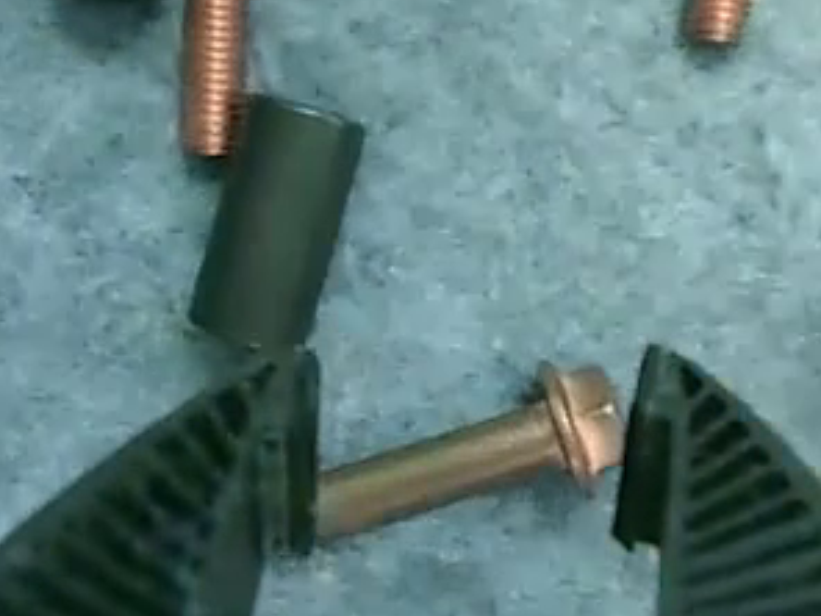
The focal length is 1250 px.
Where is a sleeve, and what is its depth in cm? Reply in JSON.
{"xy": [275, 217], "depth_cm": 17.1}
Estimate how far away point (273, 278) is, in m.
0.171
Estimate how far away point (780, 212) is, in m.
0.186
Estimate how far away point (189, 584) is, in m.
0.091
